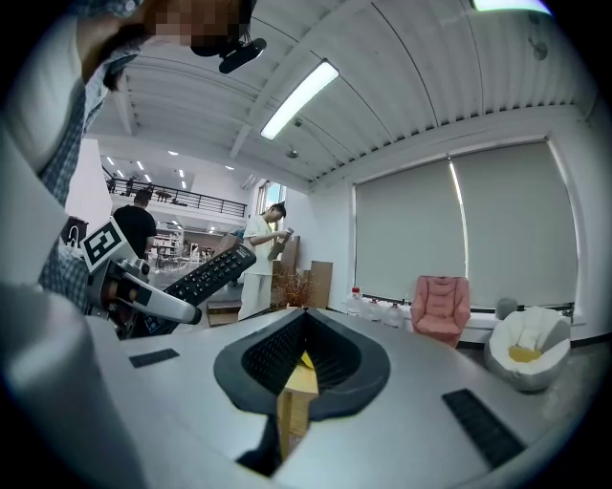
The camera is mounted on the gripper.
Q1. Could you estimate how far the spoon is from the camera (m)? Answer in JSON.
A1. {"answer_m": null}

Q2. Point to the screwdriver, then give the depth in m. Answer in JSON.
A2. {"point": null, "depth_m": null}

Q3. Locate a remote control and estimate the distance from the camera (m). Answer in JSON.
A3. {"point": [207, 276], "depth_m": 0.17}

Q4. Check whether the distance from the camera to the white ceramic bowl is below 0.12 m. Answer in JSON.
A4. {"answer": null}

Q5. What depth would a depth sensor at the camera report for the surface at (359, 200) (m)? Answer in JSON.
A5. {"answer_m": 2.72}

